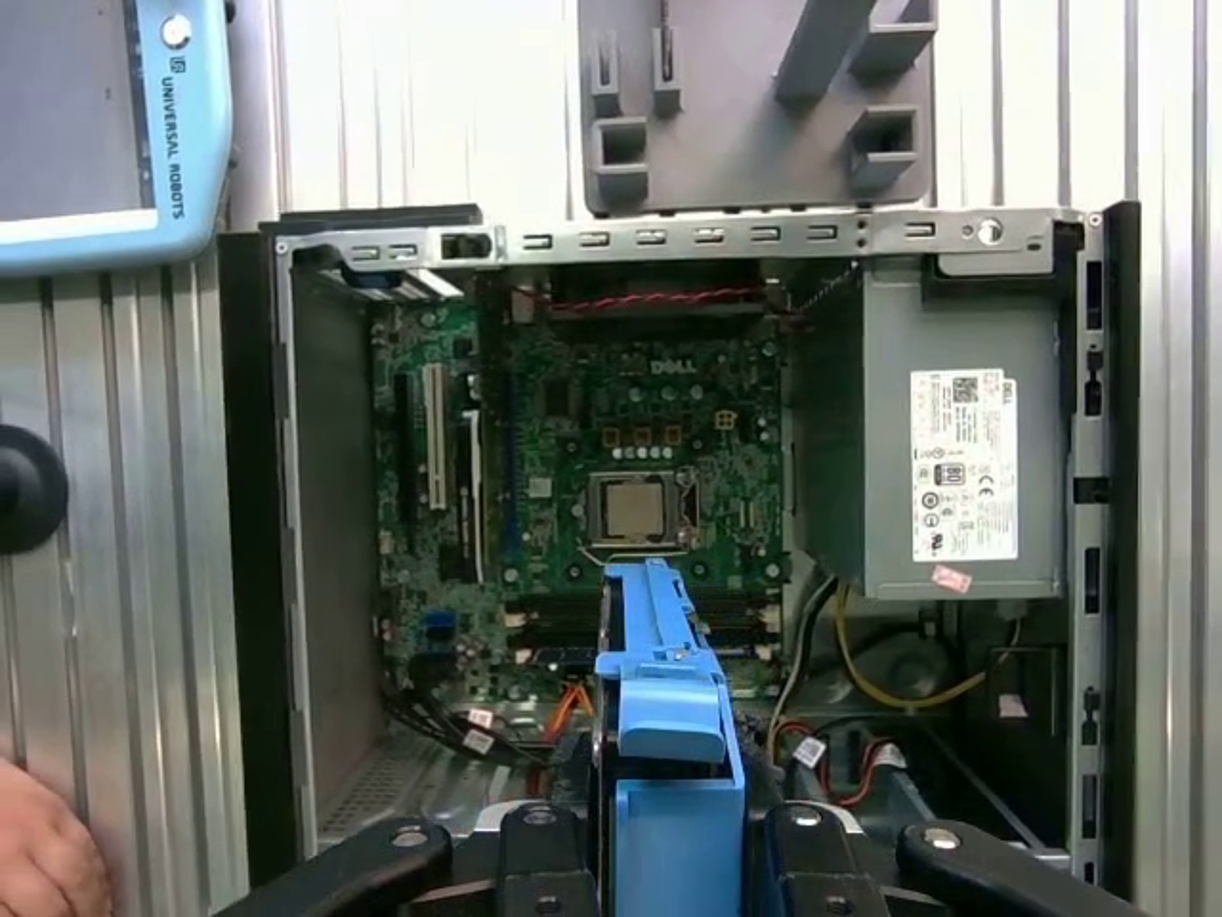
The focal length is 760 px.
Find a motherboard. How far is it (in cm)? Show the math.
Position in the image: (554, 449)
Opposite edges: (378, 500), (783, 497)
Span in the image = √((783 - 378)² + (500 - 497)²) = 405 px
True span ≈ 24.3 cm
Depth = focal length · true span / span in the image = 760 · 24.3 / 405 = 45.6 cm
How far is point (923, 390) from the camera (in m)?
0.304
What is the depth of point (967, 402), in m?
0.303
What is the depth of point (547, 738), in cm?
41.4
